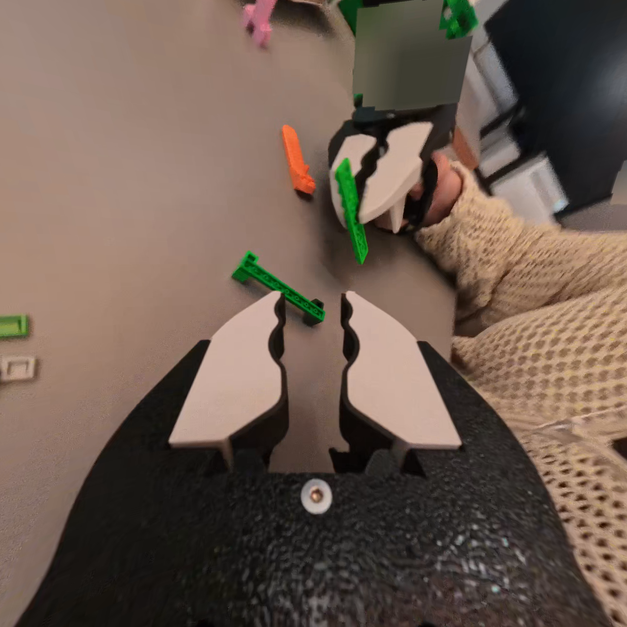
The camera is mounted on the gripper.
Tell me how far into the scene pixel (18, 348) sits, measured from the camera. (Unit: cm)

9.4 cm.

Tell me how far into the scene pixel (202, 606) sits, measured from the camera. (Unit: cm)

3.8 cm.

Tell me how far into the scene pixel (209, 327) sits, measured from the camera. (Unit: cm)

14.1 cm.

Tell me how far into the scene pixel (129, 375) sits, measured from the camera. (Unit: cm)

11.2 cm.

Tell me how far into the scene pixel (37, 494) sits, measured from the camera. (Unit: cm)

8.6 cm.

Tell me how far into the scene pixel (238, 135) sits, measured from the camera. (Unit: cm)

20.3 cm.

